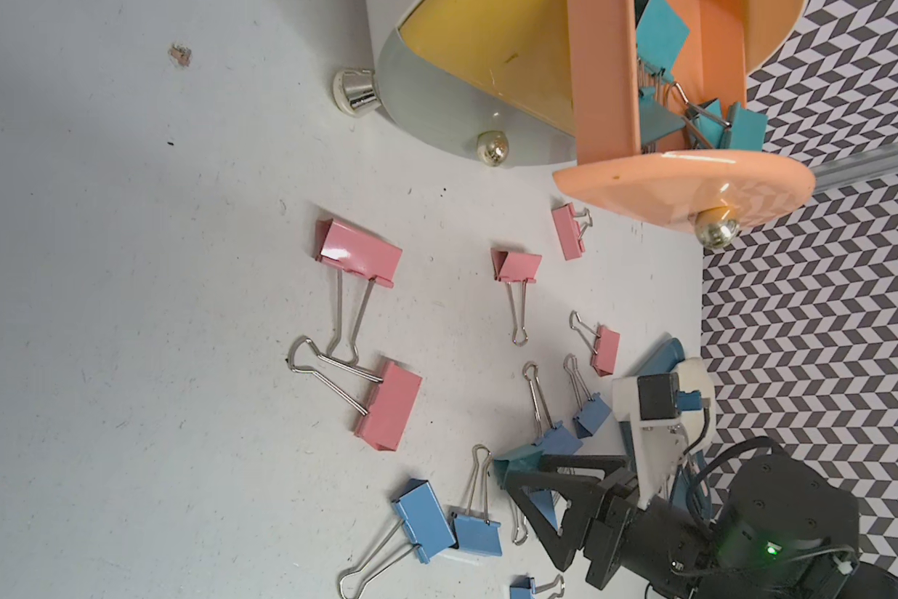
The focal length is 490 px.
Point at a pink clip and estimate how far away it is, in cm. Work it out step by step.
Location: (352, 251)
Edges: (321, 237), (395, 268)
Size in pixels = √((395 - 321)² + (268 - 237)²) = 80 px
True size ≈ 5.1 cm
Depth = focal length × true size / size in pixels = 490 × 5.1 / 80 = 31.2 cm
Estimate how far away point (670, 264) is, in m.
0.786
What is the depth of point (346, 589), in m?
0.308
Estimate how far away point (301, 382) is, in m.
0.293
